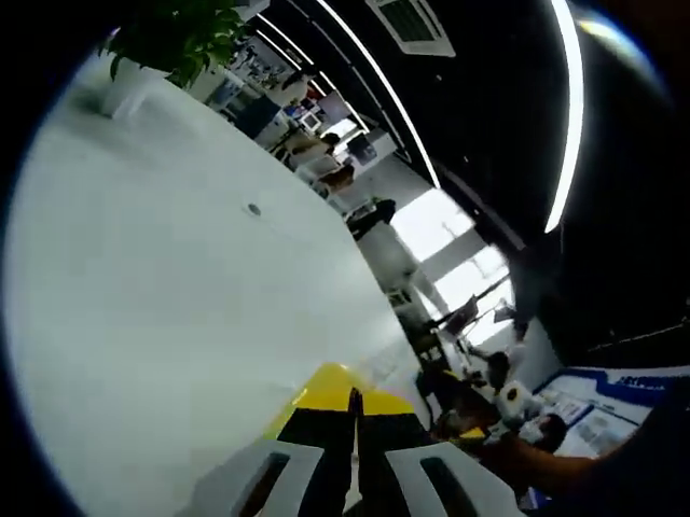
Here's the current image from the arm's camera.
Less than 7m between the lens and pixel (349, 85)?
yep
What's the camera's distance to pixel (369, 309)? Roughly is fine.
0.73m
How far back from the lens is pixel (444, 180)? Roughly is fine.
4.77m
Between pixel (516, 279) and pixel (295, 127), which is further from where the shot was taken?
pixel (295, 127)
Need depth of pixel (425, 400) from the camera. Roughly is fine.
0.65m
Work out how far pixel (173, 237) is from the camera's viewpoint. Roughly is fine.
0.23m
